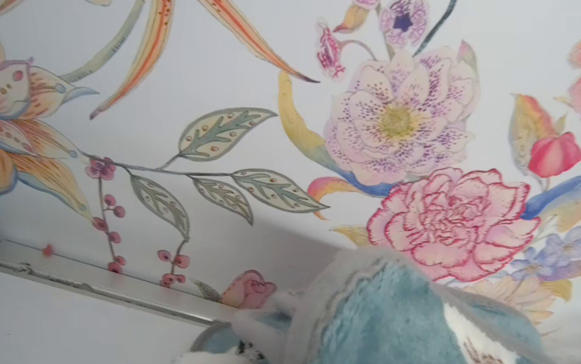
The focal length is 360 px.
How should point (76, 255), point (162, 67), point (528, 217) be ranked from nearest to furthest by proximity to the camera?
1. point (162, 67)
2. point (528, 217)
3. point (76, 255)

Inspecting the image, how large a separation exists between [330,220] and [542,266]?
22.4 centimetres

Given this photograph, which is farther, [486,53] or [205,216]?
[205,216]

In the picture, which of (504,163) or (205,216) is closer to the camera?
(504,163)

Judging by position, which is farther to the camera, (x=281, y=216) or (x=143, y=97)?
(x=281, y=216)

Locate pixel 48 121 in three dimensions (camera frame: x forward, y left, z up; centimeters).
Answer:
(32.9, 19.9, 4.4)

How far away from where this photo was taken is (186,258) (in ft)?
1.249

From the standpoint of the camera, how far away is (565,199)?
1.018 ft

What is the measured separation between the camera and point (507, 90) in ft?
0.902

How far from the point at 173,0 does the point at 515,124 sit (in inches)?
10.65

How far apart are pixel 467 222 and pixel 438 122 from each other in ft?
0.332

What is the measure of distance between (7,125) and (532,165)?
17.60 inches

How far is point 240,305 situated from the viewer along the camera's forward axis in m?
0.403

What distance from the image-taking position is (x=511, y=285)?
0.360 m

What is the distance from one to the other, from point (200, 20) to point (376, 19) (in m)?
0.124

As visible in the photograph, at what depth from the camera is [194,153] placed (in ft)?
1.072

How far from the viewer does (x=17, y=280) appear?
13.40 inches

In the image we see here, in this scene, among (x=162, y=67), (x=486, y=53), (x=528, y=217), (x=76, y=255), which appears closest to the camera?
(x=486, y=53)

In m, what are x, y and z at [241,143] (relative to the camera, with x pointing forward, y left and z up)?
(0.317, 0.040, 0.029)

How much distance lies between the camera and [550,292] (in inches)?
14.13

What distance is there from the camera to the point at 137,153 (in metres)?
0.333

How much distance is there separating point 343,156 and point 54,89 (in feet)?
0.774

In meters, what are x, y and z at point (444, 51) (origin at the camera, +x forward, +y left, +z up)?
(0.268, -0.113, 0.087)
